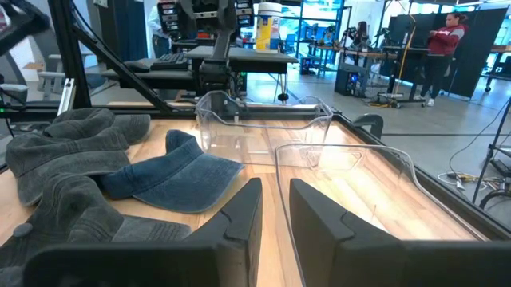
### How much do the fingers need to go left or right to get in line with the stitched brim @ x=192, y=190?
Maybe 101 millimeters to the left.

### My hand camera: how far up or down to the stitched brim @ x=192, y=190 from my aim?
It's 141 millimeters down.

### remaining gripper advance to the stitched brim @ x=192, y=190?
234 millimeters forward.

